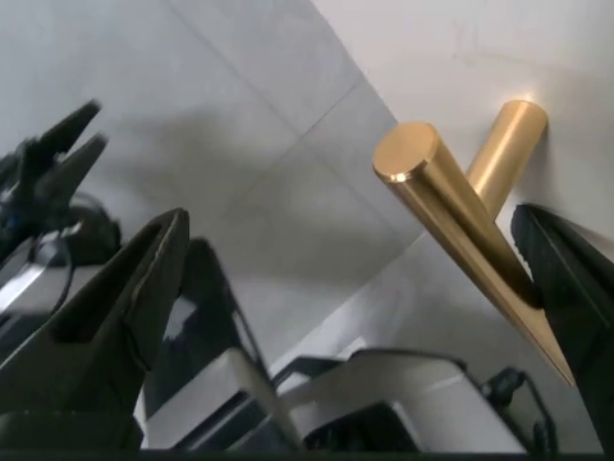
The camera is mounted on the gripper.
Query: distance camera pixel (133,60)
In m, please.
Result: Depth: 0.519 m.
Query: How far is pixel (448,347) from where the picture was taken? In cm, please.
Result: Pixel (448,347) sits about 78.1 cm away.
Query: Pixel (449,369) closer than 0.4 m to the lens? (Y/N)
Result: N
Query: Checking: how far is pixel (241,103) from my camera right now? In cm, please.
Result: Roughly 58.9 cm.
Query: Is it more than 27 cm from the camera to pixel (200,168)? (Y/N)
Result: Y
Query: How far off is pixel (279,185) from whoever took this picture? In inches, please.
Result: About 27.7 in from the camera.
